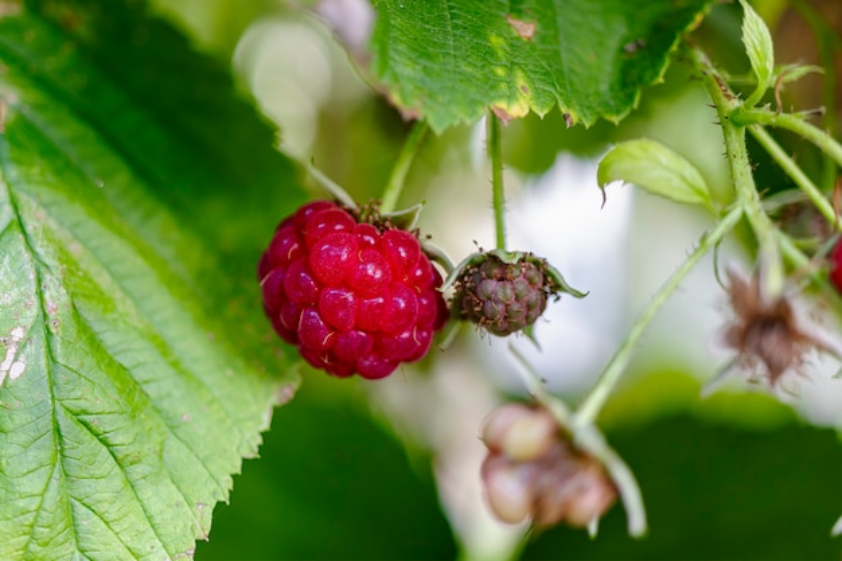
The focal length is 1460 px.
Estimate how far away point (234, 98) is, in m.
0.178
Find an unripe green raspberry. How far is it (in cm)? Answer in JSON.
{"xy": [502, 292], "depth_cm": 14.3}
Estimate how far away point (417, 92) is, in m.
0.141
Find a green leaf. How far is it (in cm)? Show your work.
Position in the image: (654, 171)
Opposite edges: (604, 156), (709, 191)
Span in pixels = √((709 − 604)² + (191 − 156)²) = 111 px
Real span ≈ 1.1 cm
Distance from the camera = focal length × real span ÷ span in pixels = 1460 × 1.1 ÷ 111 = 14.5 cm
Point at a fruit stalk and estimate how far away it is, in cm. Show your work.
Position in the image: (646, 319)
Opposite edges: (576, 424), (735, 206)
Span in pixels = √((735 − 576)² + (424 − 206)²) = 270 px
Real span ≈ 2.6 cm
Distance from the camera = focal length × real span ÷ span in pixels = 1460 × 2.6 ÷ 270 = 14.1 cm
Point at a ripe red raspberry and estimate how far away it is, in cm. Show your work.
Position in the image: (350, 292)
Opposite edges: (272, 241), (431, 343)
Span in pixels = √((431 − 272)² + (343 − 241)²) = 189 px
Real span ≈ 1.9 cm
Distance from the camera = focal length × real span ÷ span in pixels = 1460 × 1.9 ÷ 189 = 14.7 cm
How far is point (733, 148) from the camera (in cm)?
14.0
